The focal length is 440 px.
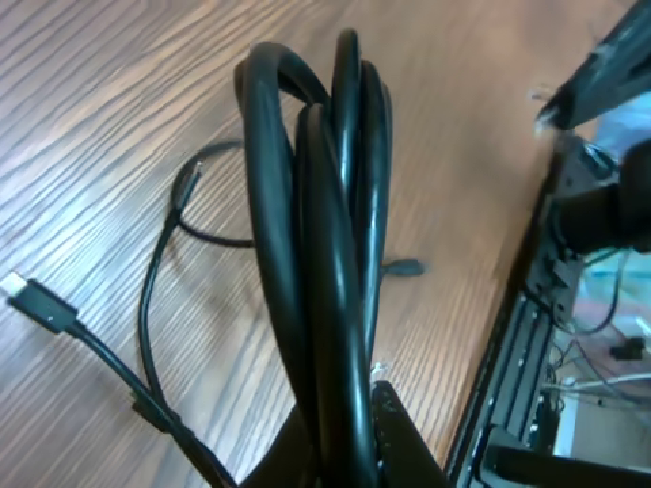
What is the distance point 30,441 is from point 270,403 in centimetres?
13.1

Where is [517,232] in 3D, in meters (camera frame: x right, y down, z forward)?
(0.204, -0.012, 0.454)

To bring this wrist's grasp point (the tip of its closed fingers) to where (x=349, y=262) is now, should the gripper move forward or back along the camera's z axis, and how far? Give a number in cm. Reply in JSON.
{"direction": "back", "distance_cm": 2.6}

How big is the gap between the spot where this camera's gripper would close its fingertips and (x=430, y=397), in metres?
0.288

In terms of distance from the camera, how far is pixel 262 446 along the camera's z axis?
28.9cm

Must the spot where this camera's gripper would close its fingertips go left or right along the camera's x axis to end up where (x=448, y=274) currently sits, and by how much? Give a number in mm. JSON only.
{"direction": "right", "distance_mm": 106}

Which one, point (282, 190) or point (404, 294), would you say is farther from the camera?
point (404, 294)

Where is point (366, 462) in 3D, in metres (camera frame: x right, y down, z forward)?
(0.006, 0.032, 0.064)

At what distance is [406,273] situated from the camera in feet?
1.226

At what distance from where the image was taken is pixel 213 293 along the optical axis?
0.982 feet

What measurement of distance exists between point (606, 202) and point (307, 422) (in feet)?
1.382

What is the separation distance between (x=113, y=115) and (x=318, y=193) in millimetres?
276

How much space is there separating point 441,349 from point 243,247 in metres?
0.188

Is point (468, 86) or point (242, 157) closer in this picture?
point (242, 157)

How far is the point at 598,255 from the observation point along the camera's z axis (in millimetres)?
412

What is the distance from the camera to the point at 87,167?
11.16 inches

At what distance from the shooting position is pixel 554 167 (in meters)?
0.499

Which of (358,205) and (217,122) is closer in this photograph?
(358,205)

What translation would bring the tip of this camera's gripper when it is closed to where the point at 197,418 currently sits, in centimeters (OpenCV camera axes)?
(-8.5, 7.3, 18.2)

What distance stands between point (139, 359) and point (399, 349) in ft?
0.625

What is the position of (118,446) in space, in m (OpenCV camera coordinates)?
(-0.116, 0.114, 0.256)

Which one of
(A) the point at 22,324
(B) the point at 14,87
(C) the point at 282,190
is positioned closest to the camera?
(C) the point at 282,190

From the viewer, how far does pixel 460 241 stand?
1.351ft

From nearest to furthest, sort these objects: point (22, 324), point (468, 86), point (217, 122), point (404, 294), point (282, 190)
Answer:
point (282, 190)
point (22, 324)
point (217, 122)
point (404, 294)
point (468, 86)

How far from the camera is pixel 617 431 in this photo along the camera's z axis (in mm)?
1641

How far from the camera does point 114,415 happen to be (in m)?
0.258

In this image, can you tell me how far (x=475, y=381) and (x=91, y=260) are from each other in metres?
0.312
